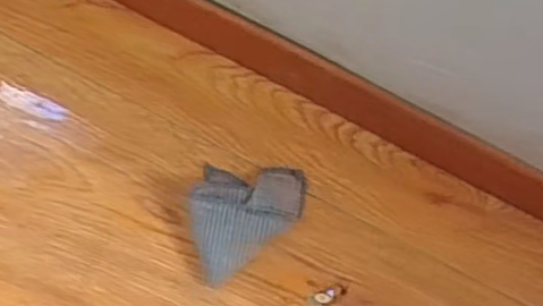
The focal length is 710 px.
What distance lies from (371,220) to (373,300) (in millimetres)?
63

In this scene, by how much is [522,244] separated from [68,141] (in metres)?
0.371

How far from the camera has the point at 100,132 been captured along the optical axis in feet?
1.861

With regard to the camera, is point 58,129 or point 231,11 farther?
point 58,129

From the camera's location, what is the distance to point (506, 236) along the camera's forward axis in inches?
21.99

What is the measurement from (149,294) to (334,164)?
176mm

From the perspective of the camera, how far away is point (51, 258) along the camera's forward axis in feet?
1.792

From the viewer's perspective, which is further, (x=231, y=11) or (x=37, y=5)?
(x=37, y=5)

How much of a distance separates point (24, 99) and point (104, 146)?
0.073 meters

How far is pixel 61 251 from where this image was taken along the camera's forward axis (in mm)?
547

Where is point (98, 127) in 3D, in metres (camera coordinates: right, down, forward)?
(-0.136, -0.019, 0.568)

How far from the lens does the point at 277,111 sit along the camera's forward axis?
0.568m

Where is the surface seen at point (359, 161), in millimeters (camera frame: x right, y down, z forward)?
(71, 7, 559)

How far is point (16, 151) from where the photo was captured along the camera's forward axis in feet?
1.847

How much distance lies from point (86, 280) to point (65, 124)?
0.408 ft

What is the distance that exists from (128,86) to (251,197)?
13.7 cm

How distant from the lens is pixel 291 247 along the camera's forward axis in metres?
0.546

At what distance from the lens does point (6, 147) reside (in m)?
0.563

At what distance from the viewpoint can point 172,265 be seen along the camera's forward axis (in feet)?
1.790

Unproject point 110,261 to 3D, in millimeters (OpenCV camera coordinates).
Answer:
(-124, 84, 547)

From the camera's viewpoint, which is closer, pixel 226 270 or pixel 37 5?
pixel 226 270
